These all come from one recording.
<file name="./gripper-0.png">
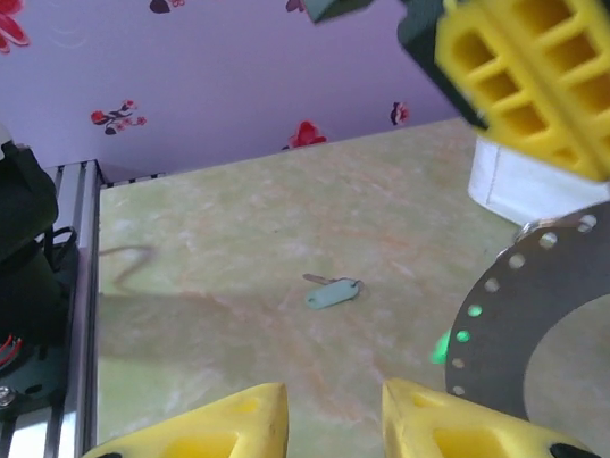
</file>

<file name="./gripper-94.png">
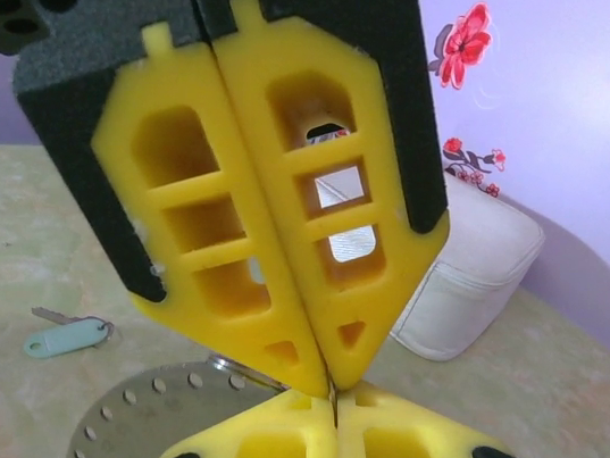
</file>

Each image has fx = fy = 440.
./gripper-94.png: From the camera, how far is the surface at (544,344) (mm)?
about 468 mm
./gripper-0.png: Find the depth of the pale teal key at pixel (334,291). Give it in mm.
about 393 mm
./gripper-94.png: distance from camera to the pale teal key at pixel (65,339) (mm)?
about 302 mm
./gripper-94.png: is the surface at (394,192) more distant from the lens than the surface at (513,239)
no
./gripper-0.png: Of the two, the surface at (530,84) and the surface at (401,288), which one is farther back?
the surface at (401,288)
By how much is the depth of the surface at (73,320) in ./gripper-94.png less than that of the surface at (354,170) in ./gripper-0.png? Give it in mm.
264 mm
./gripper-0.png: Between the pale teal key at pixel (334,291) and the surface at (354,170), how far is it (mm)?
about 234 mm
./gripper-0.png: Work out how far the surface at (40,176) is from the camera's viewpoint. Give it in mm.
about 334 mm
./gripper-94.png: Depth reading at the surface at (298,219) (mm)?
about 64 mm
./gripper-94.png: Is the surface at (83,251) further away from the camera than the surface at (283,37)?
yes
